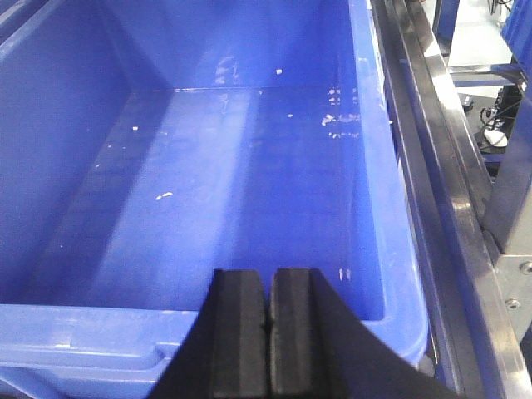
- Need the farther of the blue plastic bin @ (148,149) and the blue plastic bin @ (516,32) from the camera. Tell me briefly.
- Farther: the blue plastic bin @ (516,32)
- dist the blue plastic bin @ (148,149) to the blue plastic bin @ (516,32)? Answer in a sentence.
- They're about 90.6 cm apart.
